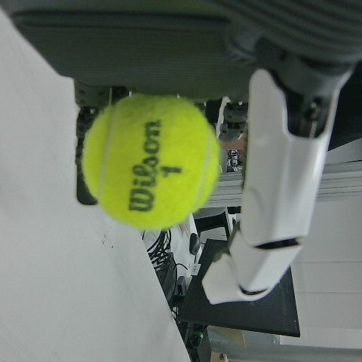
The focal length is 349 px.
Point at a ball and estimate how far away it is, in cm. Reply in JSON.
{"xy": [151, 161], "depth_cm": 10.7}
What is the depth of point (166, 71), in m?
0.091
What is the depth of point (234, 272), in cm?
11.1
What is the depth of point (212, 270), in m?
0.123
